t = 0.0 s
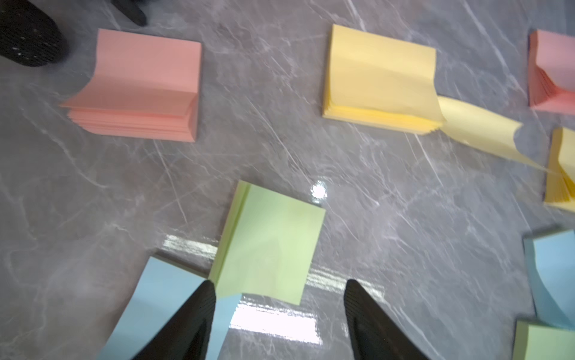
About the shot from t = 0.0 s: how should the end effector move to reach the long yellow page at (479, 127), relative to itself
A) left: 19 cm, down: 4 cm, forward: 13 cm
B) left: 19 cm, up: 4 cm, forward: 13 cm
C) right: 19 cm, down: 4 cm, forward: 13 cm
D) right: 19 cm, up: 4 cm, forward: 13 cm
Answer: D
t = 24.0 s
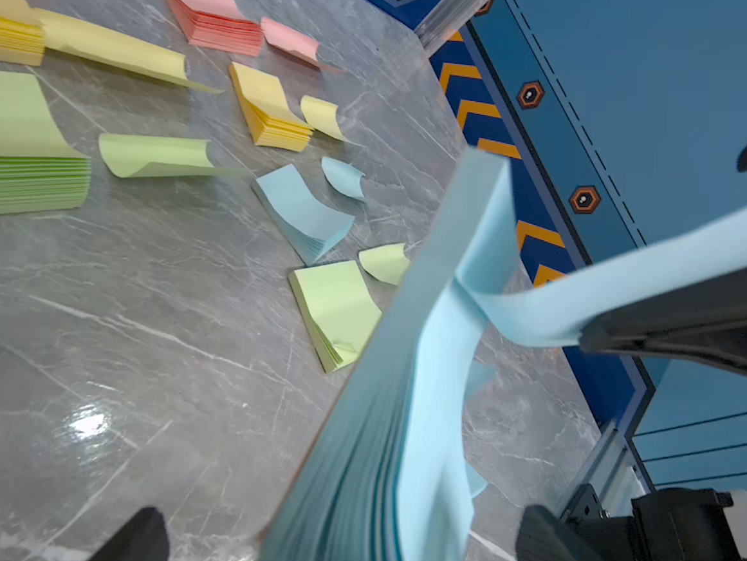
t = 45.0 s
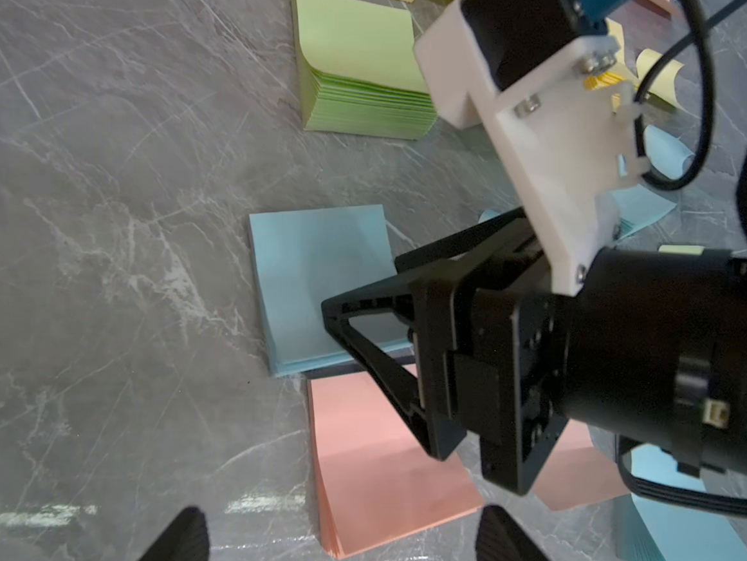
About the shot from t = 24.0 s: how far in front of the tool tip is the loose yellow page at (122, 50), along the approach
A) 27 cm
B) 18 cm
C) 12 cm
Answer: A
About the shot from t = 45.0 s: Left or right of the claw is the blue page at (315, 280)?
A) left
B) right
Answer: A
